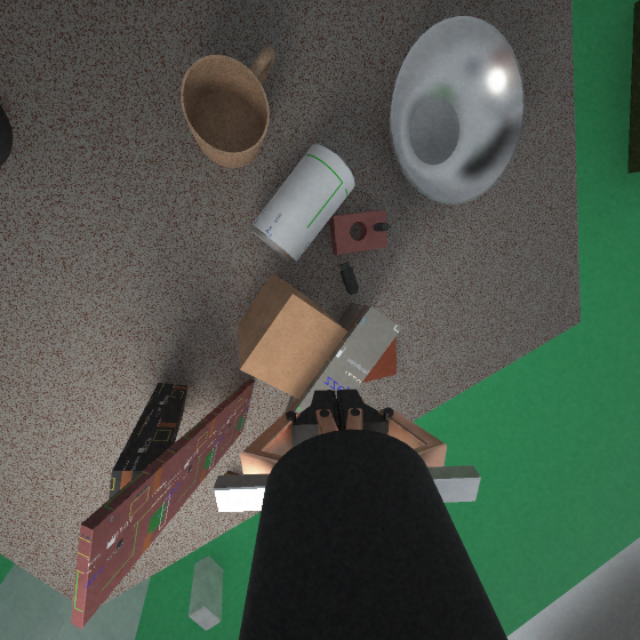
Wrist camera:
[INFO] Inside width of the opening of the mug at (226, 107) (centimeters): 7.4
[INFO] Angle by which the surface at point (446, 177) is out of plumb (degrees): 56
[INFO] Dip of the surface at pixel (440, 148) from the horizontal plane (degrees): 0
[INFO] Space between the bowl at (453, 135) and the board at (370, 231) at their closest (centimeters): 4.2
